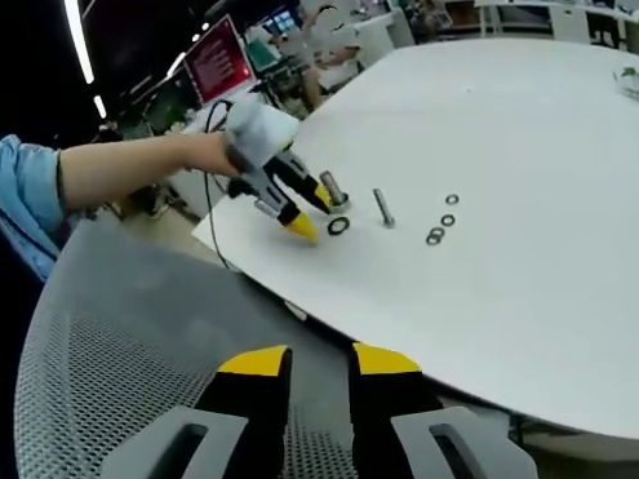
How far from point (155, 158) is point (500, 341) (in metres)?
0.442

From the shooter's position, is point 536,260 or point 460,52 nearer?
point 536,260

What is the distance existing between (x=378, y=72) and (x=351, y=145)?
539mm

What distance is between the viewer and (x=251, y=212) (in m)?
0.558

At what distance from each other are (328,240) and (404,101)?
0.455m

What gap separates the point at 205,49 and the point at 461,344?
41.56 inches

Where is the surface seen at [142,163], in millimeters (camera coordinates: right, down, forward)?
(-230, -98, 292)

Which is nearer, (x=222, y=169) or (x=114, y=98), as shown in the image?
(x=222, y=169)

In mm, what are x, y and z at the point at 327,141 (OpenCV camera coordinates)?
(20, -235, 627)

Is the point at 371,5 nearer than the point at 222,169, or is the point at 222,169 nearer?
the point at 222,169

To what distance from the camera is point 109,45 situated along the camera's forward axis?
8.325 ft

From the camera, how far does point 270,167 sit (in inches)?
14.01

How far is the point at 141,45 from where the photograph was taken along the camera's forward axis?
9.597 feet

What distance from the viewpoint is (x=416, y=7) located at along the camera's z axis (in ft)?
9.552

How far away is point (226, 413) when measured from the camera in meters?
0.065

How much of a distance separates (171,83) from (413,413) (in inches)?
200.02

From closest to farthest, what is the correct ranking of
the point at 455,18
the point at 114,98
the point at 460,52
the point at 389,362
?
the point at 389,362
the point at 460,52
the point at 455,18
the point at 114,98

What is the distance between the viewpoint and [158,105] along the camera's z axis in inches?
145.98

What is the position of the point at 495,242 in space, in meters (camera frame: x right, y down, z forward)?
(0.202, 0.005, 0.268)

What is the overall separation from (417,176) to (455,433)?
1.301 feet

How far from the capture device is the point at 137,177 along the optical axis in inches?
11.74

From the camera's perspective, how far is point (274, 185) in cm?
34.3

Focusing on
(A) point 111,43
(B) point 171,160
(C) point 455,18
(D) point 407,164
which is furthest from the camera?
(C) point 455,18
